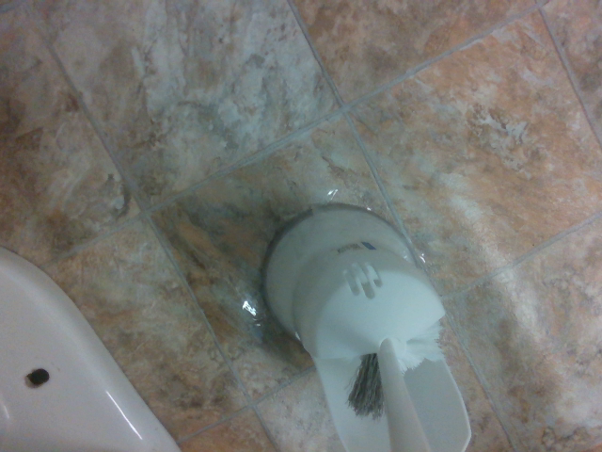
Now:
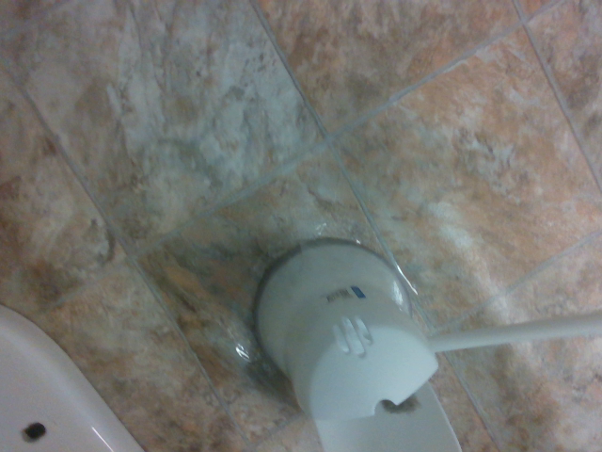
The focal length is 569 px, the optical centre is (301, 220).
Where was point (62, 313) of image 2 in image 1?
[74, 263]
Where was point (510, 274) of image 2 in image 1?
[517, 250]
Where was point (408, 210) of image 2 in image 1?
[420, 180]
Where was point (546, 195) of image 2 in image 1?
[557, 171]
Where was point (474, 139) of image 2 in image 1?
[488, 115]
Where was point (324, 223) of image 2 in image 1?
[336, 189]
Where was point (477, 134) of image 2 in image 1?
[491, 110]
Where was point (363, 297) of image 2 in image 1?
[373, 248]
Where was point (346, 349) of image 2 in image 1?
[355, 290]
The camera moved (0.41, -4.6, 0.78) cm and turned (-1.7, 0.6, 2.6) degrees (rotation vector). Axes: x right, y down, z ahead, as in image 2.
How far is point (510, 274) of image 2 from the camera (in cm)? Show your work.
Same point in image 1: (517, 250)
Lens distortion: small
Corrected for the turn = (517, 250) rotated by (1.7, -0.6, -2.6) degrees = (511, 223)
Disparity in y = 223 − 274 = -51 px
Pixels from centre = 223 − 220 = 3 px
Depth = (focal length × move down − pixels from centre × move ahead) / disparity = (569 × (-4.6) − 3 × 0.78) / (-51) = (-2617.4 − 2.34) / (-51) = -2619.74 / (-51) = 51.4 cm
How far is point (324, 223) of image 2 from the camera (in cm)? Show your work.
Same point in image 1: (336, 189)
Lens distortion: small
Corrected for the turn = (336, 189) rotated by (1.7, -0.6, -2.6) degrees = (328, 171)
Disparity in y = 171 − 223 = -52 px
Pixels from centre = 171 − 220 = -49 px
Depth = (focal length × move down − pixels from centre × move ahead) / disparity = (569 × (-4.6) − (-49) × 0.78) / (-52) = (-2617.4 − (-38.22)) / (-52) = -2579.18 / (-52) = 49.6 cm
